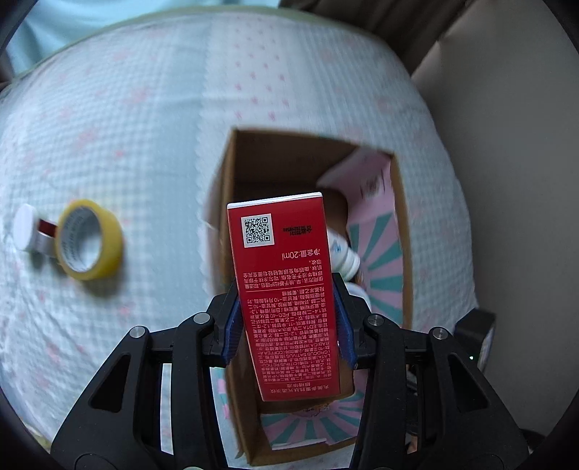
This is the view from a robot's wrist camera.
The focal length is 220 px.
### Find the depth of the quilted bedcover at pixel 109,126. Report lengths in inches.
I'd say 9.4 in.

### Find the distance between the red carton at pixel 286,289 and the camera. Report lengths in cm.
Around 8.9 cm.

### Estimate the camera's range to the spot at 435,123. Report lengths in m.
I'd say 0.575 m.

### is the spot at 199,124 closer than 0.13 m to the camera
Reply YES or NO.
NO

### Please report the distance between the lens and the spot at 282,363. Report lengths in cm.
8.9 cm, roughly.

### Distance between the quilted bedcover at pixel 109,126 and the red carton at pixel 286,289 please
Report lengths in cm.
Just about 36.3 cm.

